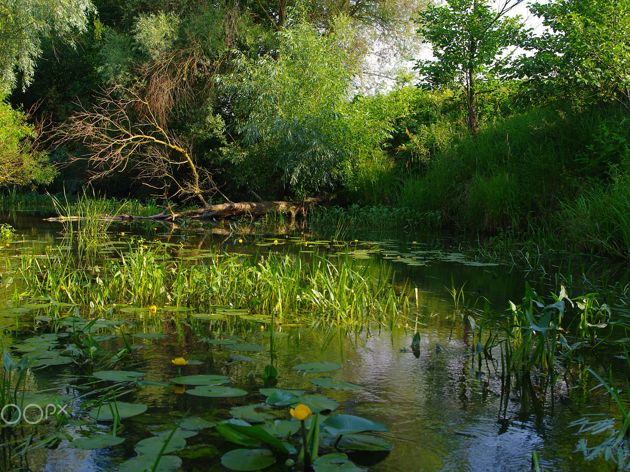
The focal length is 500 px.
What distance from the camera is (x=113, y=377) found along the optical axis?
2169 millimetres

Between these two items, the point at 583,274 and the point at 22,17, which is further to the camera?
the point at 22,17

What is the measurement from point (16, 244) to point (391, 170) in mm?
9063

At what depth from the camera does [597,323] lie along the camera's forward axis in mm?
3325

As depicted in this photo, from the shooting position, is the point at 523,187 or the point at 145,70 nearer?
the point at 523,187

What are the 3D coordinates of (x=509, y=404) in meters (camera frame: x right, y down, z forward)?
(0.83, 0.72, 2.15)

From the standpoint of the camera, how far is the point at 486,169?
10004 millimetres

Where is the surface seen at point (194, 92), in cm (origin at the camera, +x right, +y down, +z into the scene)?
(-376, -449, 1563)

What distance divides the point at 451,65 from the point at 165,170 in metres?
8.04

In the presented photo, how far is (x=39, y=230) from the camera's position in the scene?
9762mm

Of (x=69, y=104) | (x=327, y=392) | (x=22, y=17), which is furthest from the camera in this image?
(x=69, y=104)

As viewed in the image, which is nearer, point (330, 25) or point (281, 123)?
point (281, 123)

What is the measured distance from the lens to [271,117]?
1323cm

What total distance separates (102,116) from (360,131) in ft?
21.6

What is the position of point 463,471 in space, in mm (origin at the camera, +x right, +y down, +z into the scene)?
(473, 751, 1599)

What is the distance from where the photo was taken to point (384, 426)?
1.63 meters

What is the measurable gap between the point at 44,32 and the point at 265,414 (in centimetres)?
1377

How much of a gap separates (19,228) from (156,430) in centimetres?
1027

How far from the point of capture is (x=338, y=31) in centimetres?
1527

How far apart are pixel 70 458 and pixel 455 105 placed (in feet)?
45.6

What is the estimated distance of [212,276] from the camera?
399 cm

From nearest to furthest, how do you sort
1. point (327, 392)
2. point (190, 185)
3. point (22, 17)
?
point (327, 392) → point (22, 17) → point (190, 185)

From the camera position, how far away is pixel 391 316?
12.0ft
